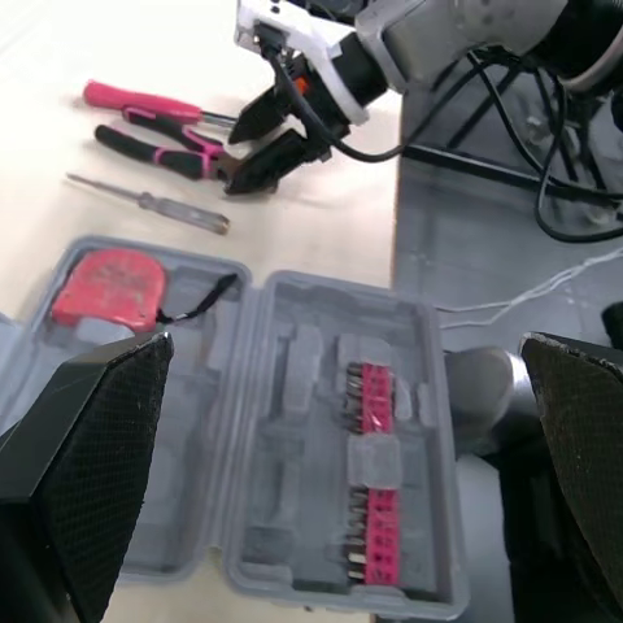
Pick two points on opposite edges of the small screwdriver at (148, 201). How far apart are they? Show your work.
True size ≈ 13.4 cm
Edges: (66, 175), (228, 227)
Size in the image = √((228 - 66)² + (227 - 175)²) = 170 px
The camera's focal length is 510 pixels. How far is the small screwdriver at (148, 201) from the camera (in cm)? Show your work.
Distance from the camera = focal length · true size / size in the image = 510 · 13.4 / 170 = 40.2 cm
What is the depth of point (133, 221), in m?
0.375
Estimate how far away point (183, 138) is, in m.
0.428
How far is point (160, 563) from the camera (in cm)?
22.6
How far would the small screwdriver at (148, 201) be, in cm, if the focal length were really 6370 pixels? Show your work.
Distance from the camera = focal length · true size / size in the image = 6370 · 13.4 / 170 = 502.1 cm
